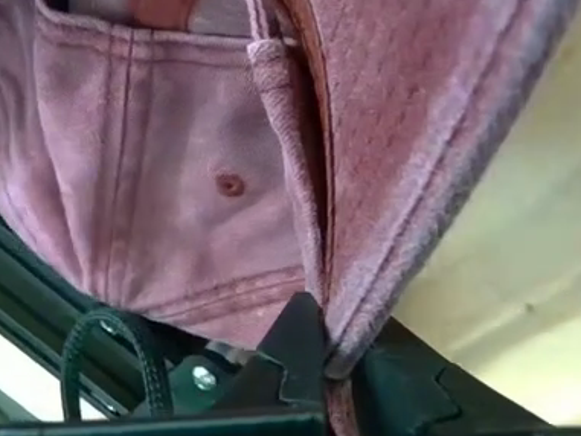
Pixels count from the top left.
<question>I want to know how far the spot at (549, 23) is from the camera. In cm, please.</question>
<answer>6.1 centimetres from the camera.</answer>
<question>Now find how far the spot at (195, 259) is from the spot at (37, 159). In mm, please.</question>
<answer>About 60 millimetres.</answer>
